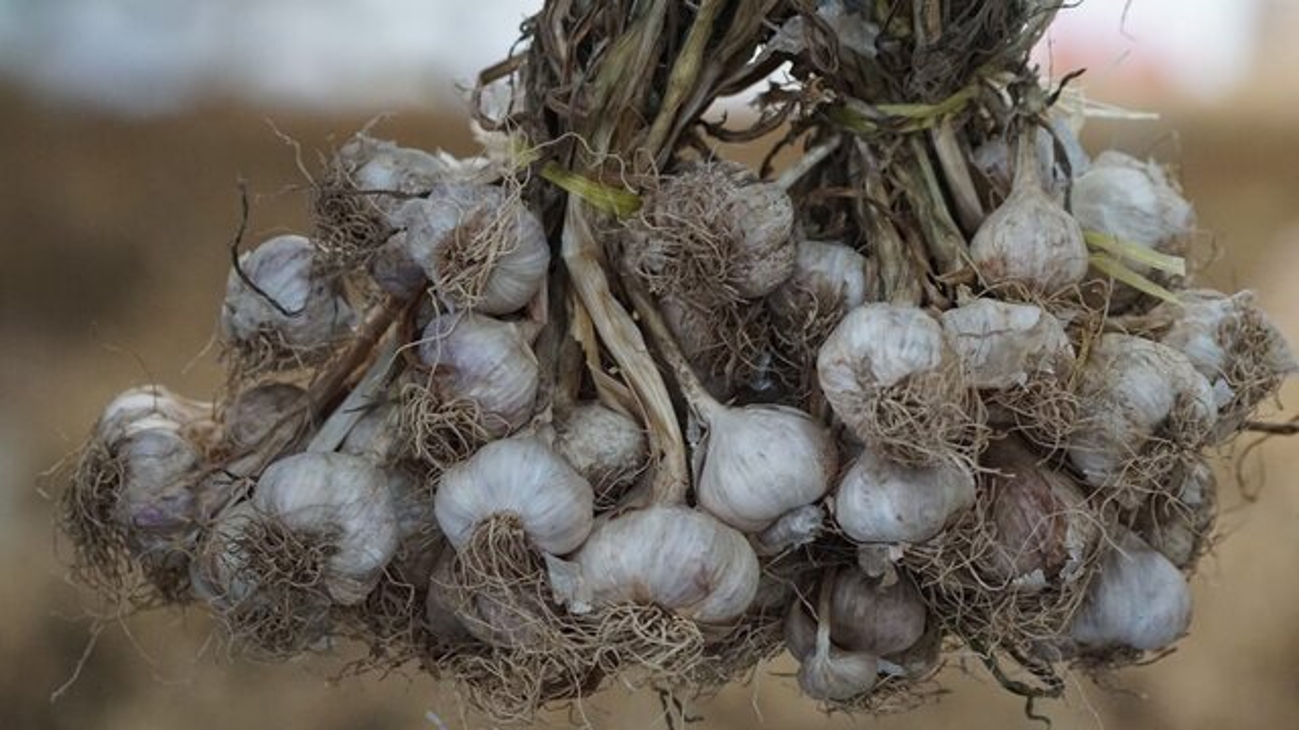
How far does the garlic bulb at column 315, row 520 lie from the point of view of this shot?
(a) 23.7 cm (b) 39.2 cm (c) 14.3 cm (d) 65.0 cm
d
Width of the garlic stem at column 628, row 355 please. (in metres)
0.009 m
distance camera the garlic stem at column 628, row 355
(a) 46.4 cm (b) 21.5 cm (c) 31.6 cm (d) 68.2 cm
d
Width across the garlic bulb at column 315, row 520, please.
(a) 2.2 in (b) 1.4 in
a
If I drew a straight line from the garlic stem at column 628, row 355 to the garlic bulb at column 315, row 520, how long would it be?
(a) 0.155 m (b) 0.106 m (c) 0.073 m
b
